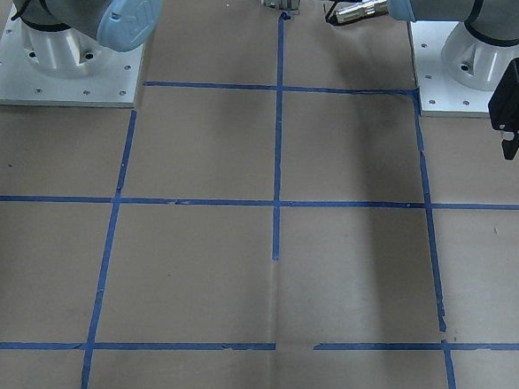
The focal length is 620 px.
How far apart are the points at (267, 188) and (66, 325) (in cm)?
36.0
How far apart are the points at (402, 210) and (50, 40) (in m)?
0.641
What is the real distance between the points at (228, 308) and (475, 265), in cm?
37.6
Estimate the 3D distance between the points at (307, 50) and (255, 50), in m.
0.097
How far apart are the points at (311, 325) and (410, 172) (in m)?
0.319
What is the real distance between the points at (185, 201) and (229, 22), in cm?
41.1
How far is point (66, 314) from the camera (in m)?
0.862
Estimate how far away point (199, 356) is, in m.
0.838
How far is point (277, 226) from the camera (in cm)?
95.0
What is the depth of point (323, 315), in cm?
88.2
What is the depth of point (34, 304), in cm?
86.8
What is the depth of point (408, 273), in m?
0.921
